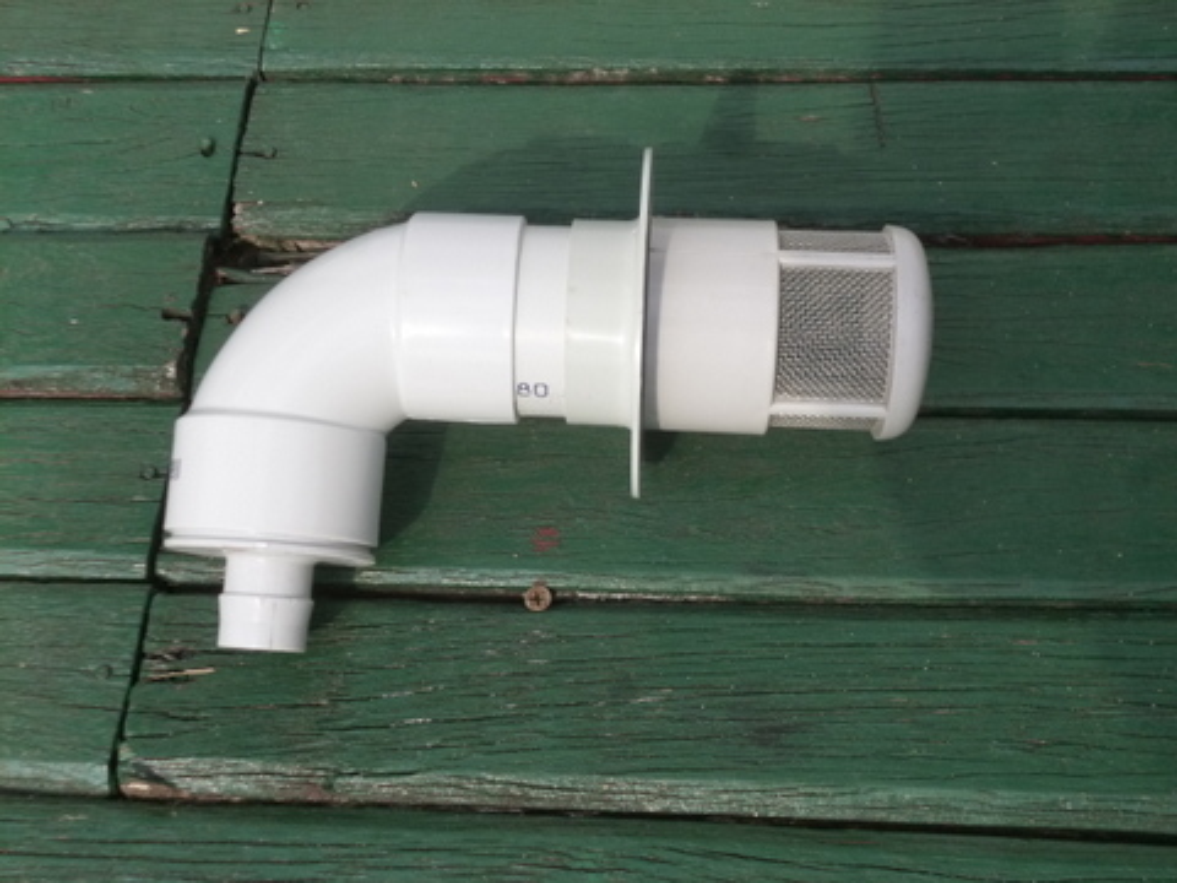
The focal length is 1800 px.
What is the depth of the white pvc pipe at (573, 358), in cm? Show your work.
Edges: (163, 531), (925, 256)
Physical size ~ 32.0 cm
Size in the image = sqrt((925 - 163)**2 + (531 - 256)**2) = 810 px
Depth = focal length * physical size / size in the image = 1800 * 32.0 / 810 = 71.1 cm
